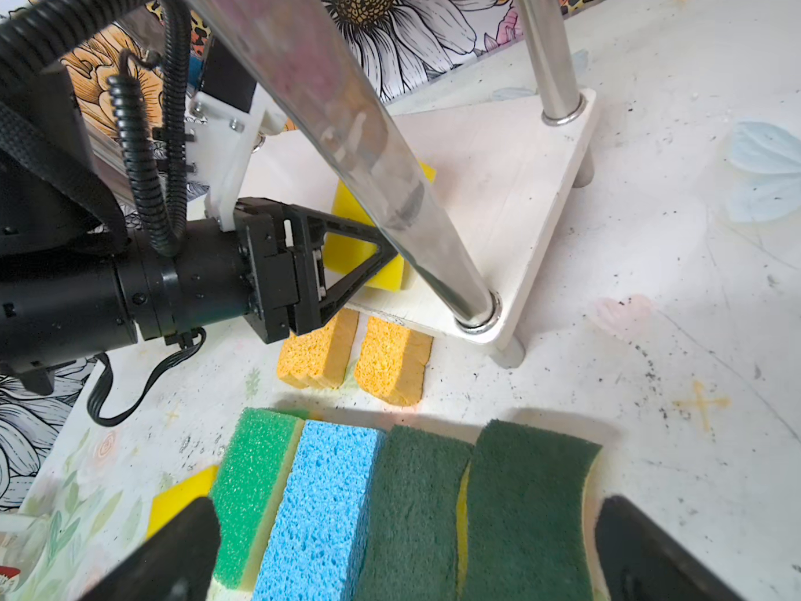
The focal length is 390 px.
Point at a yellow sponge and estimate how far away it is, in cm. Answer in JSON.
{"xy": [389, 372], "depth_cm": 29.8}
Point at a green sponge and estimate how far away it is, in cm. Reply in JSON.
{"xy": [408, 578], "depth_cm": 23.2}
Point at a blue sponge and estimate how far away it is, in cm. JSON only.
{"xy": [311, 563], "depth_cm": 26.1}
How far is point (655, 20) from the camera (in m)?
0.374
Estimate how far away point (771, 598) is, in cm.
17.2
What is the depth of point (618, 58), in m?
0.376
